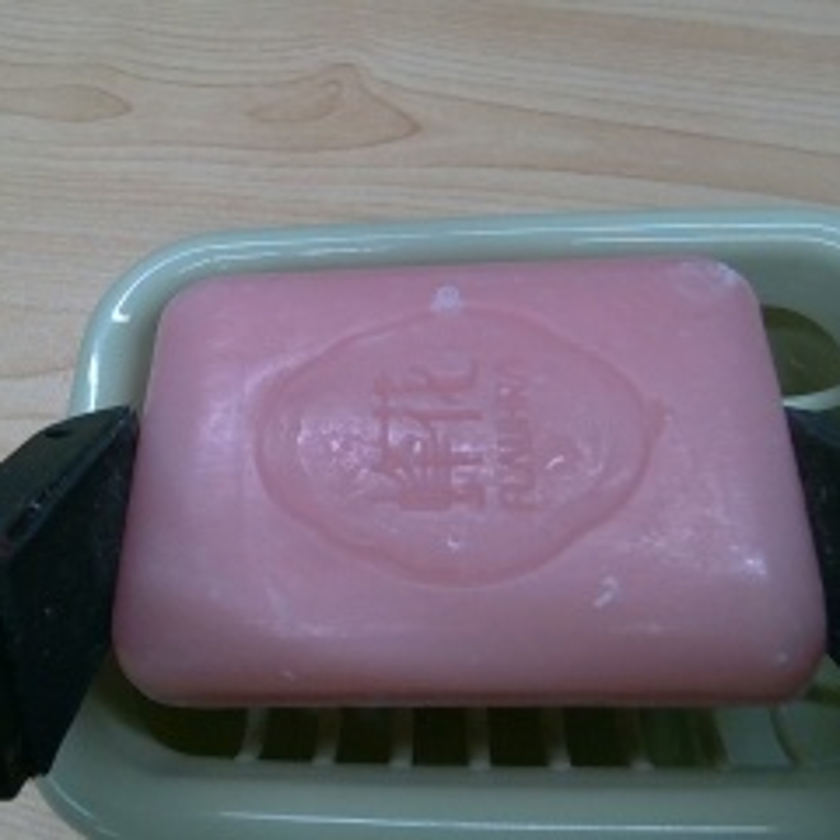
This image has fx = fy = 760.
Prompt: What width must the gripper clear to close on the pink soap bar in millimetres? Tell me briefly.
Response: About 68 mm across.

